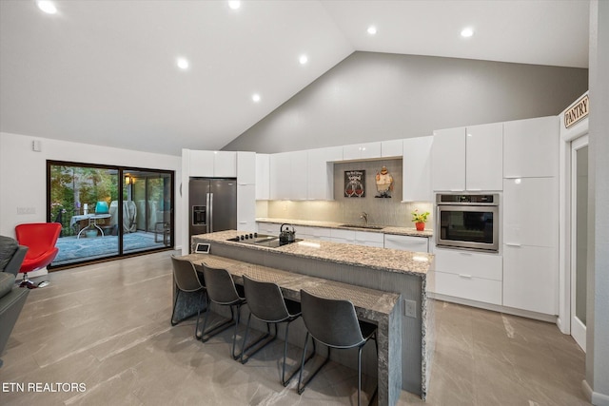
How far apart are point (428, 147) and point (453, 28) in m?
1.50

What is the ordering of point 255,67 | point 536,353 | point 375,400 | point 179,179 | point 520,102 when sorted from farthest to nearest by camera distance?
point 179,179 → point 255,67 → point 520,102 → point 536,353 → point 375,400

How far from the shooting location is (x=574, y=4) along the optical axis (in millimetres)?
2303

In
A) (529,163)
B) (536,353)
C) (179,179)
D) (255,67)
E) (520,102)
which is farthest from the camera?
(179,179)

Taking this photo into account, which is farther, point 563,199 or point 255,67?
point 255,67

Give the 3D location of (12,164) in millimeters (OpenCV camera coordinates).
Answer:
(-4748, -620, 4199)

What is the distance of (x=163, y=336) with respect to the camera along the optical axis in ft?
8.70

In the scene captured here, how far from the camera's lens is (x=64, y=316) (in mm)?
3066

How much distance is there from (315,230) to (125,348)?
304cm

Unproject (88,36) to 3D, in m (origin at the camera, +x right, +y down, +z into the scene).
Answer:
(-2.63, -2.03, 3.15)

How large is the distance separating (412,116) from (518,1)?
1925 millimetres

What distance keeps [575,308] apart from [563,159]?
1541 mm

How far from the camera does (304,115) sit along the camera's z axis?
5.52 metres

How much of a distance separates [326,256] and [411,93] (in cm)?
348

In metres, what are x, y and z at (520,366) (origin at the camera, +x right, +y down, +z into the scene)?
(1.83, 1.39, 2.18)

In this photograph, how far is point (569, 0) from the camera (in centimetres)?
228

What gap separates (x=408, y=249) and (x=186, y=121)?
4.82 meters

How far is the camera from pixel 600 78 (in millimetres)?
1840

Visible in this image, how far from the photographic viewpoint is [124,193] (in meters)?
5.66

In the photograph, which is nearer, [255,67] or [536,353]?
[536,353]

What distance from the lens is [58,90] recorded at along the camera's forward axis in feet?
12.1

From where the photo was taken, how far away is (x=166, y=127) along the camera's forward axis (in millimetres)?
5277

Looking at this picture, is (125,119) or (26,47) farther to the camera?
(125,119)
